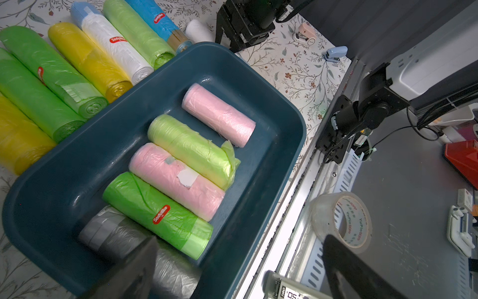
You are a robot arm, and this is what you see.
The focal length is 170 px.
The arm's lateral step to align the jaws with the pink roll near column 209, row 109 is 5 cm to the left.
The bright green roll near column 147, row 41 is located 33 cm from the end effector's fingertips.
The approach depth from the fingertips to the pink roll near column 209, row 109 is about 22 cm.
